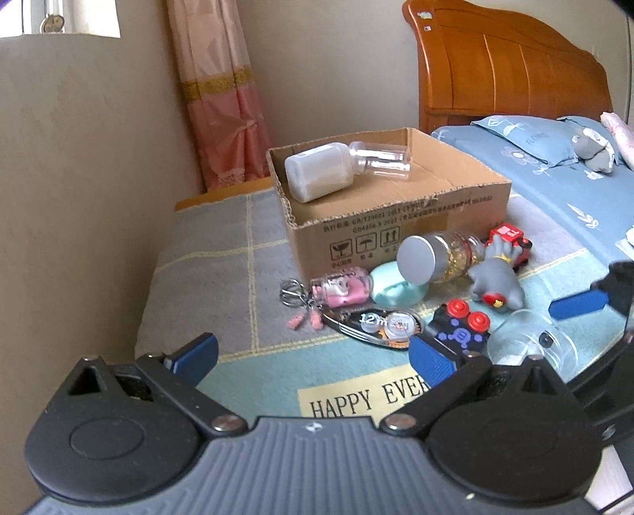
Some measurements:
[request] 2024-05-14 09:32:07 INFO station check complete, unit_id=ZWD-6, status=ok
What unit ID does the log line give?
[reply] ZWD-6
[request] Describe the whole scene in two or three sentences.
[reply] A bedroom corner shows a cloth-covered surface with an open cardboard box and a group of small toys, bottles and trinkets in front of it. Behind it are a bed with blue bedding and a wooden headboard, and a pink curtain hangs by the wall. Dark gripper parts with blue pads fill the bottom of the view.
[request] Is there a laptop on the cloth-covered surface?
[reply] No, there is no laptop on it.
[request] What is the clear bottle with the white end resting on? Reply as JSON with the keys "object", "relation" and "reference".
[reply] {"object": "clear bottle with white end", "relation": "on", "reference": "cardboard box"}
[request] Give the 3D distance separating the curtain located at column 226, row 99 and the wooden headboard located at column 511, row 63. Roughly is fine.
[reply] ~129 cm
[request] Say whether the spot at pixel column 282, row 92 is located less than 250 cm from the camera that shot this. True or false?
[reply] true
